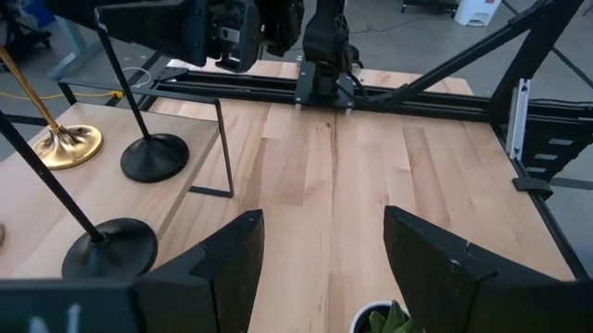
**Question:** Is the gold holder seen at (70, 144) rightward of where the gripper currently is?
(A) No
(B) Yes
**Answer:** (A)

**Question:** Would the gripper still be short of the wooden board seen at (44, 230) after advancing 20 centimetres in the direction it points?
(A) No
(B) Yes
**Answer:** (A)

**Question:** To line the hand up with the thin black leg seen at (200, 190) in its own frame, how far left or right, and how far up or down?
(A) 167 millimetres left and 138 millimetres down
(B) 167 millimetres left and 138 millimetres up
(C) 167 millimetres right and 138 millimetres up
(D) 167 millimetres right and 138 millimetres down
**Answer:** (A)

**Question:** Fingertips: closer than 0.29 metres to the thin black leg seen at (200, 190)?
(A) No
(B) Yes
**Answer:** (A)

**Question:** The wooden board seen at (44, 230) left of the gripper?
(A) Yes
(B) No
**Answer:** (A)

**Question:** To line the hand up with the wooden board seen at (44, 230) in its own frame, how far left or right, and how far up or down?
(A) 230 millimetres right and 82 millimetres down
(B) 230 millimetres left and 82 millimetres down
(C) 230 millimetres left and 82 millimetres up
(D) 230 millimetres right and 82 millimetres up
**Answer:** (B)

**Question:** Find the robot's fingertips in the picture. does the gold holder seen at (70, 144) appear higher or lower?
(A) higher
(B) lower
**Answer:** (A)

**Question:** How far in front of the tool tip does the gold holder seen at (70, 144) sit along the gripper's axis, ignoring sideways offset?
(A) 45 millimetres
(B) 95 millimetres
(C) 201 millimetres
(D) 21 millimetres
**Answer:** (C)

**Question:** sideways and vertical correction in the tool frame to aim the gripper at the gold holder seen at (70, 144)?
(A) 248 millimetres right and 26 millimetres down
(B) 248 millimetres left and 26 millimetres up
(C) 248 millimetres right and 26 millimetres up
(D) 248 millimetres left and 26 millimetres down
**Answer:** (D)

